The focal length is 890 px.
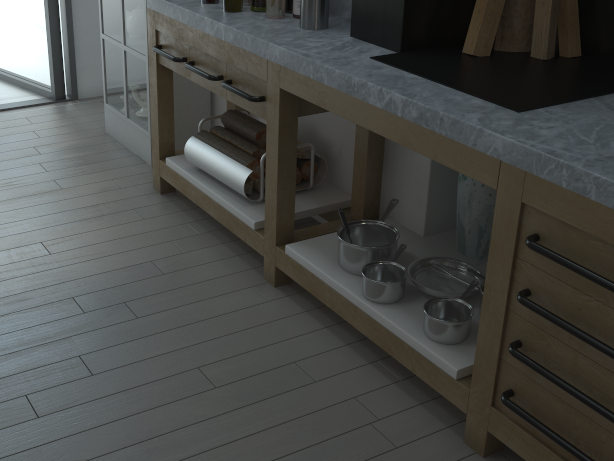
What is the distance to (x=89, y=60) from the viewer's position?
18.4ft

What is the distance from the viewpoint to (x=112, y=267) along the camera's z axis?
360cm

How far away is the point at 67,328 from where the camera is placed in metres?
3.17

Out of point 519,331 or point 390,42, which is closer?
point 519,331

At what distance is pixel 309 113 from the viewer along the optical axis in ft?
11.1

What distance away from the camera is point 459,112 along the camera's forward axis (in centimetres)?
247

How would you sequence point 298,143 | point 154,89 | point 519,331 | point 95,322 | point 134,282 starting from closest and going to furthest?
point 519,331 < point 95,322 < point 134,282 < point 298,143 < point 154,89

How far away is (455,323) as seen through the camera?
2742 millimetres

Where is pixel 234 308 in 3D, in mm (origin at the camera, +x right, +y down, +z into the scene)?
(-275, 294, 3349)

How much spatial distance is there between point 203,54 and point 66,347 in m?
1.33

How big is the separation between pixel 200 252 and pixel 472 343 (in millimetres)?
1382

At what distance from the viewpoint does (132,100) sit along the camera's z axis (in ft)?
67.9

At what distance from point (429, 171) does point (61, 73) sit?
3.08 m

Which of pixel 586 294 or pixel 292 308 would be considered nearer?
pixel 586 294

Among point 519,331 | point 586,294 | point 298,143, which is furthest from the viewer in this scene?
point 298,143

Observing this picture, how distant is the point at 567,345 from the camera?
2.29 m

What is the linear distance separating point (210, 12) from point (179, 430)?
175cm

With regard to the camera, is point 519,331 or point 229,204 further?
point 229,204

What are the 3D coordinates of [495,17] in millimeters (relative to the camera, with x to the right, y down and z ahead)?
(627, -712, 2996)

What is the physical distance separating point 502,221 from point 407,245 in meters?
1.04

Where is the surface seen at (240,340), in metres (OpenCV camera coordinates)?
(-0.24, 0.39, 3.15)

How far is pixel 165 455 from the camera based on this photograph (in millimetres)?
2579

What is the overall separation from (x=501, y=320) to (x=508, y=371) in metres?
0.15
